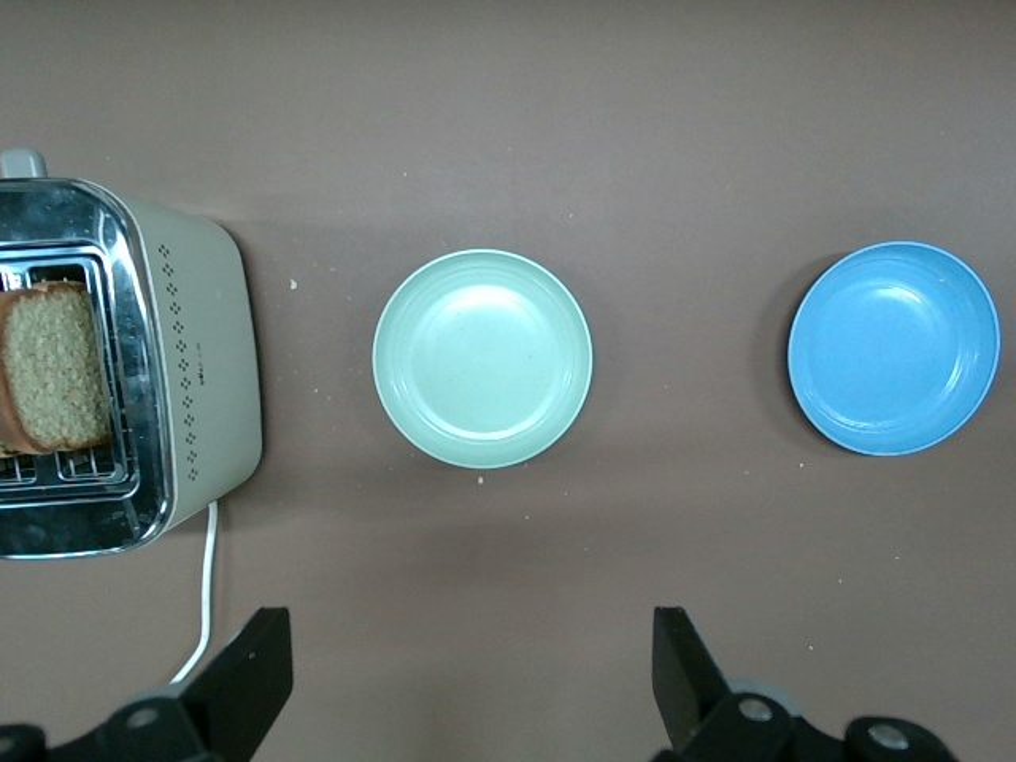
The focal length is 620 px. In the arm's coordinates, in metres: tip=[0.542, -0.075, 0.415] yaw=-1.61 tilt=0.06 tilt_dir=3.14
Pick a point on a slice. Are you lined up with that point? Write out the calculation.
Slice: at (54, 404)
Going straight down, the gripper lands at: (501, 389)
Error right in the image ≈ -0.272 m
Error up in the image ≈ 0.025 m, after correcting for the viewing angle (in raw pixels, the point is below the landing spot)
Image right, in the arm's axes = (cos(yaw), sin(yaw)) = (cos(-1.61), sin(-1.61)) = (-0.039, -0.999)
Image up, in the arm's axes = (-sin(yaw), cos(yaw)) = (0.999, -0.039)
Move = error right × image right + error up × image up = -0.272 × (-0.039, -0.999) + 0.025 × (0.999, -0.039) = (0.036, 0.271) m
Target = tip + move = (0.542, -0.075) + (0.036, 0.271) = (0.578, 0.196) m
Length of the move = √(0.036² + 0.271²) = 0.273 m
Lined up (within 0.02 m)? 0.273 ≥ 0.02, so no
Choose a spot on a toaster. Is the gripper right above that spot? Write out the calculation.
Toaster: at (161, 270)
Going straight down, the gripper lands at: (501, 389)
Error right in the image ≈ -0.224 m
Error up in the image ≈ 0.107 m
Image right, in the arm's axes = (cos(yaw), sin(yaw)) = (cos(-1.61), sin(-1.61)) = (-0.039, -0.999)
Image up, in the arm's axes = (-sin(yaw), cos(yaw)) = (0.999, -0.039)
Move = error right × image right + error up × image up = -0.224 × (-0.039, -0.999) + 0.107 × (0.999, -0.039) = (0.116, 0.220) m
Target = tip + move = (0.542, -0.075) + (0.116, 0.220) = (0.658, 0.145) m
Length of the move = √(0.116² + 0.220²) = 0.249 m
Lined up (within 0.02 m)? 0.249 ≥ 0.02, so no
